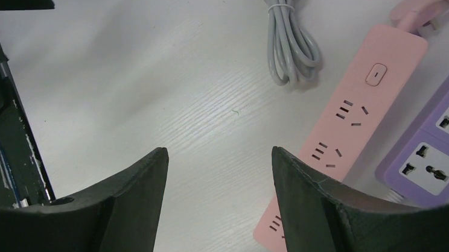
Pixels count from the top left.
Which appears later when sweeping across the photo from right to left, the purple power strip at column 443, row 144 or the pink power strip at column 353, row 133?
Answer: The pink power strip.
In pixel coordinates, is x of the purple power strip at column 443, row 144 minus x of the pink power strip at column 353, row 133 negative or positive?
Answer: Positive.
